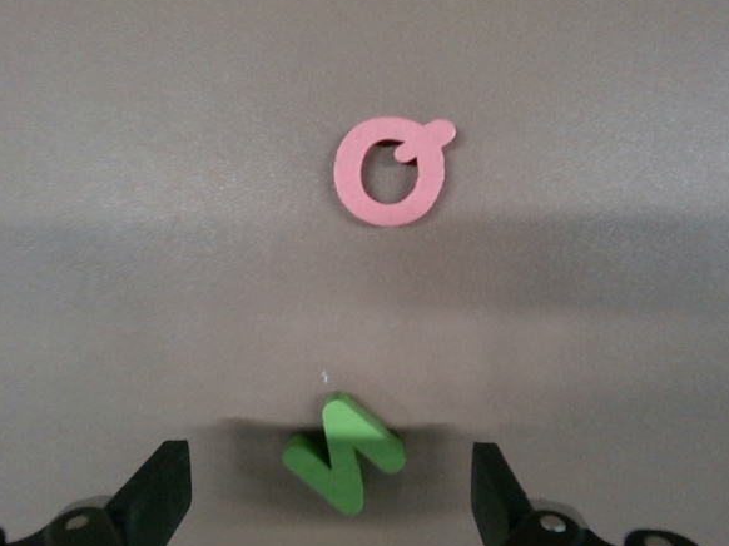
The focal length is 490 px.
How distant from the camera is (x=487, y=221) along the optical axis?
15.2 centimetres

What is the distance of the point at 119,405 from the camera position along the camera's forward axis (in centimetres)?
16.7

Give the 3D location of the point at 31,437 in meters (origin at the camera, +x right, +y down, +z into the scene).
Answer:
(-0.120, 0.060, 0.171)

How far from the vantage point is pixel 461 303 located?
155 mm

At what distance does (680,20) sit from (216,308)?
16.6cm

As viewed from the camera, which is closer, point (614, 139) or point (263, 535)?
point (614, 139)

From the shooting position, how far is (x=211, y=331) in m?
0.162

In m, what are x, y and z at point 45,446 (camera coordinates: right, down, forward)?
(-0.115, 0.063, 0.171)

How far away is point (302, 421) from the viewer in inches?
6.44

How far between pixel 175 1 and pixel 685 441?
0.214 metres

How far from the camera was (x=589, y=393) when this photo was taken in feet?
0.511

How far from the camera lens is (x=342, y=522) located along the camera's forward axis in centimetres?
16.6

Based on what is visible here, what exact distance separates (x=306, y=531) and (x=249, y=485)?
0.026m

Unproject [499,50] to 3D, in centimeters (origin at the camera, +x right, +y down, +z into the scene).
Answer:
(4.0, -6.7, 14.7)

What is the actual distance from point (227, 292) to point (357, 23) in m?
0.094

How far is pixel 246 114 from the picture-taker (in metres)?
0.154

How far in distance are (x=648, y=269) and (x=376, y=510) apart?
11.9 cm

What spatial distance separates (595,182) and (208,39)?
0.419 feet

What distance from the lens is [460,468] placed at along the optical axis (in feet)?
0.529
